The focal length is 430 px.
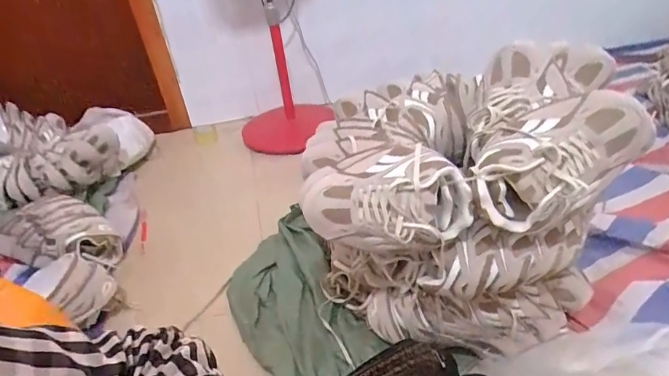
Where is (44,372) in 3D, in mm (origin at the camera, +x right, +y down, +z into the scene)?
(-157, 100, 233)

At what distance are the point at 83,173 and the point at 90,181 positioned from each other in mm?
52

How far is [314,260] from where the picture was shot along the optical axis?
124.2 centimetres

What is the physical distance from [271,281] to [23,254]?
2.702ft

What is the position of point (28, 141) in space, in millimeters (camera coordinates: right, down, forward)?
(-1316, -199, 1848)

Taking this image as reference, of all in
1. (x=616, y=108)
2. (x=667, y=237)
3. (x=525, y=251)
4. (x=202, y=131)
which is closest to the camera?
(x=616, y=108)

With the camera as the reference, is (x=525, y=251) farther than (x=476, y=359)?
No

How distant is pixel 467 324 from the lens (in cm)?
80.6

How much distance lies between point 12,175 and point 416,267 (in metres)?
1.515

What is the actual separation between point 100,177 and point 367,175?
1.326 m

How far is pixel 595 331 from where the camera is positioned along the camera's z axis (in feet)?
2.731

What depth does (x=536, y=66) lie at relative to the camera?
699 millimetres

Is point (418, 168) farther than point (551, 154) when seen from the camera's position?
Yes

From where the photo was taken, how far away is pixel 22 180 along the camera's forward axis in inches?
60.55

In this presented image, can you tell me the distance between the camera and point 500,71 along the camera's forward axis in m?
0.731

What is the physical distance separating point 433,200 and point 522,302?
31.2 cm

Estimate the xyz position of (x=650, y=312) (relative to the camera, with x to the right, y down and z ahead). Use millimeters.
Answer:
(673, 266, 917)

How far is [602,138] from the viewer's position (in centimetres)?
60.2

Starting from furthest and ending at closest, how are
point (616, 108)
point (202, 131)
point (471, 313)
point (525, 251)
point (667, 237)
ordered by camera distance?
point (202, 131) → point (667, 237) → point (471, 313) → point (525, 251) → point (616, 108)

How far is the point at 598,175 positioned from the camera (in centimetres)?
62.4

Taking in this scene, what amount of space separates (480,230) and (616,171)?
0.212 meters

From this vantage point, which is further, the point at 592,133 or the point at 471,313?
the point at 471,313

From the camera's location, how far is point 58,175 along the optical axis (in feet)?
5.103
